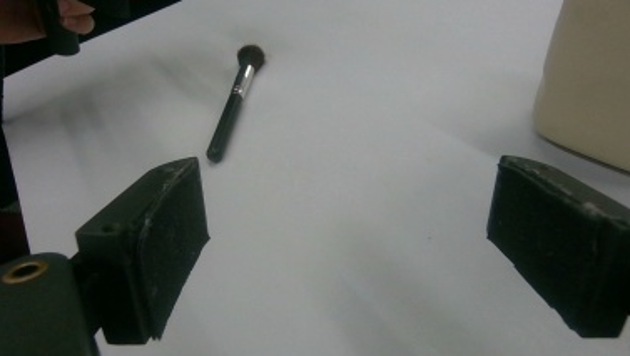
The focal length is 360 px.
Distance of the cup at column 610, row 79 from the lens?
16.9 centimetres
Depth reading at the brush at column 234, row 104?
30.3 centimetres
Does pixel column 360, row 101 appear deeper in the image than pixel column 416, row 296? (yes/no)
yes
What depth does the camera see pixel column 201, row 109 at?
32.7 centimetres
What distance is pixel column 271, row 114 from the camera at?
30.1 centimetres
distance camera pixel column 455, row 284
16.9 centimetres
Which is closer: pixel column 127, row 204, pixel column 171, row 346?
pixel column 127, row 204
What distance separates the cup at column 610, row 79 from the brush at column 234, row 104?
24.6 centimetres
